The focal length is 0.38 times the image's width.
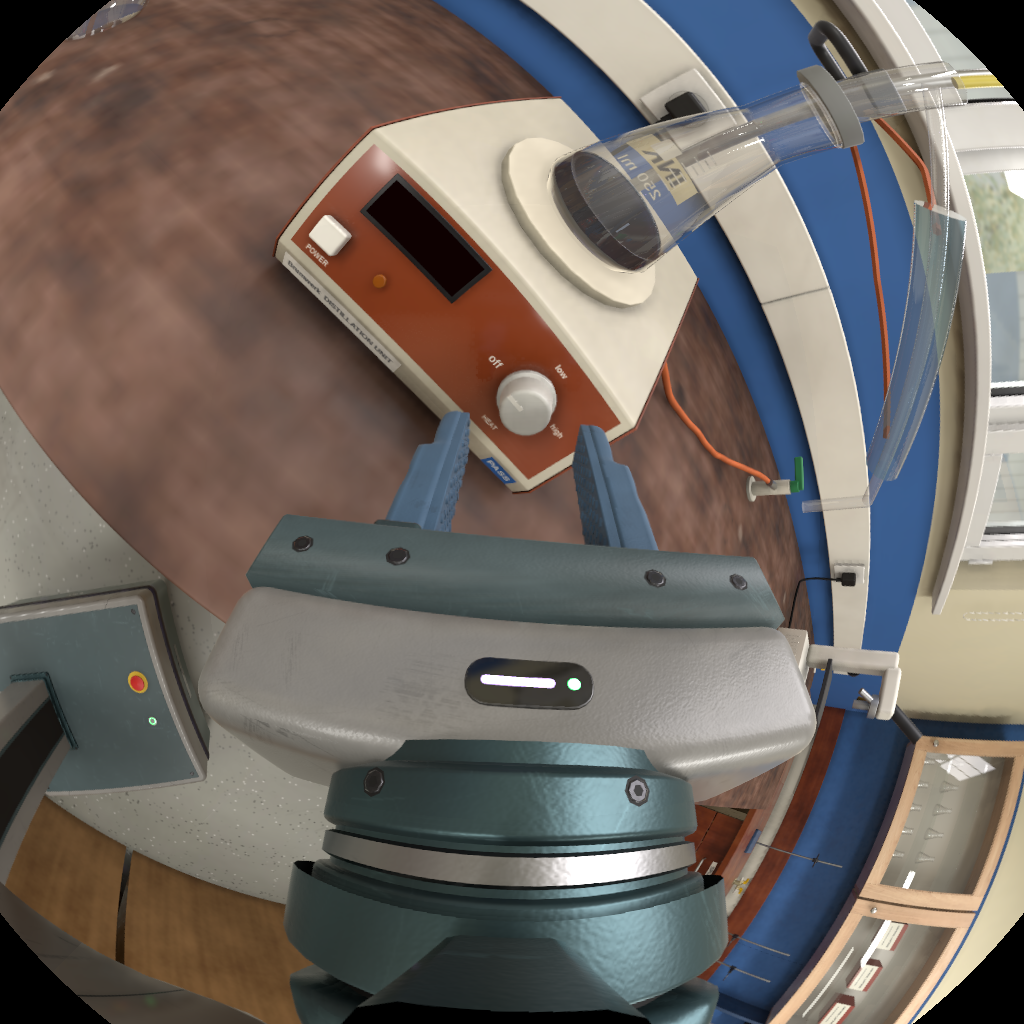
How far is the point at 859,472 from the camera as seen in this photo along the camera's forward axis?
0.51 metres

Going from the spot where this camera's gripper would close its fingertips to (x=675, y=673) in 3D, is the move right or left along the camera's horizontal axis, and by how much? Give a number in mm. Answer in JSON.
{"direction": "right", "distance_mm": 22}

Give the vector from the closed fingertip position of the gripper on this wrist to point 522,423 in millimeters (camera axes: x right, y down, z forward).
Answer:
(0, -11, 18)

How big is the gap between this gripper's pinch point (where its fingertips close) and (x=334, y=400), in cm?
10.4

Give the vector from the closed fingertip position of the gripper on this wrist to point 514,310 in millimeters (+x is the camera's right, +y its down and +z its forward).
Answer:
(-3, -62, 2)

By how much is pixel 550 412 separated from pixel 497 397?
1.17 inches

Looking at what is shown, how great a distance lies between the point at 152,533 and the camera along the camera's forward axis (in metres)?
0.13

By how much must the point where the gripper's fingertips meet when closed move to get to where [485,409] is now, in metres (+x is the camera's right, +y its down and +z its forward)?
(-0.018, -0.022, 0.036)

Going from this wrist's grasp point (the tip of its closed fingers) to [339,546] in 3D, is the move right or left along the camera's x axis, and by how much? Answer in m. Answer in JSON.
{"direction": "left", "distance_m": 0.039}

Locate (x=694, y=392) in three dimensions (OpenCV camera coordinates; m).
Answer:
(0.222, -0.145, 0.426)

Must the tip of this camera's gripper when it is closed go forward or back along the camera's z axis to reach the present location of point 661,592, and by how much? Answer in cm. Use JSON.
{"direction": "back", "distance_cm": 9.0}

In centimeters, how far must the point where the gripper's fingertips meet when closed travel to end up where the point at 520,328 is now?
5.5

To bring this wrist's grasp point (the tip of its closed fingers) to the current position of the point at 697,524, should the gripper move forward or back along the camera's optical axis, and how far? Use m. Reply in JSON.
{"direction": "forward", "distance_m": 0.254}

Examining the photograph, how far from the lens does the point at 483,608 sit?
2.55 inches

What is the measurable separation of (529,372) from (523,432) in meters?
0.03

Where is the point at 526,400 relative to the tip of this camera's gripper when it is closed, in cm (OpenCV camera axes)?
(0.2, -2.0, 1.1)

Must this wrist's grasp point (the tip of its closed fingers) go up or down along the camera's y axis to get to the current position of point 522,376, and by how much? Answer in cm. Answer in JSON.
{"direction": "up", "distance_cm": 3.4}

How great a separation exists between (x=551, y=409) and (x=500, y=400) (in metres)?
0.02

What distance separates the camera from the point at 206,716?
736 millimetres

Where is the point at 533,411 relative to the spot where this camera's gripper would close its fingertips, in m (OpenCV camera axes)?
(0.005, -0.015, 0.014)
